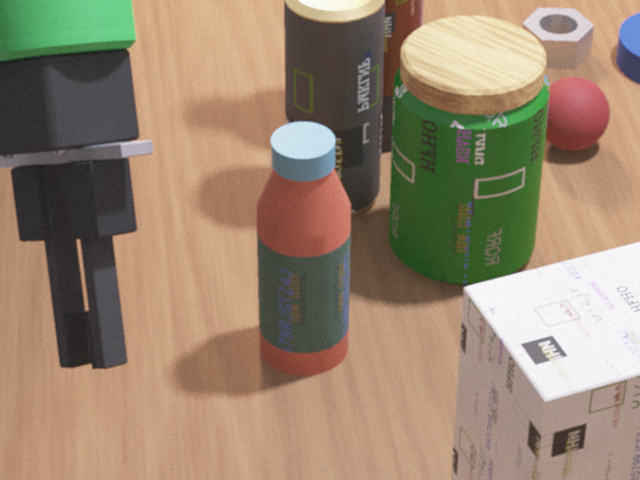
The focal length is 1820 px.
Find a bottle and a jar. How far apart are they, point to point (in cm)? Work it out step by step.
Bottle: at (303, 254), depth ≈ 86.7 cm
Jar: at (467, 149), depth ≈ 91.0 cm
Gap across the image ≈ 9.7 cm
Depth gap = 91.0 − 86.7 = 4.3 cm
Distance = √(gap across the image² + depth gap²) = √(9.7² + 4.3²) = 10.6 cm
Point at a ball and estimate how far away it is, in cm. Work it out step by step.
Pixel: (576, 113)
Edges: (575, 149), (582, 78)
Size in pixels = √((582 − 575)² + (149 − 78)²) = 71 px
Real size ≈ 4.1 cm
Depth = focal length × real size / size in pixels = 1820 × 4.1 / 71 = 105.1 cm
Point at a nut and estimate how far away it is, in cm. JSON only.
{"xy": [561, 35], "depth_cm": 113.1}
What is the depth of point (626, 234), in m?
1.007
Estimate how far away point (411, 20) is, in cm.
102.1
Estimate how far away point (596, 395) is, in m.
0.685
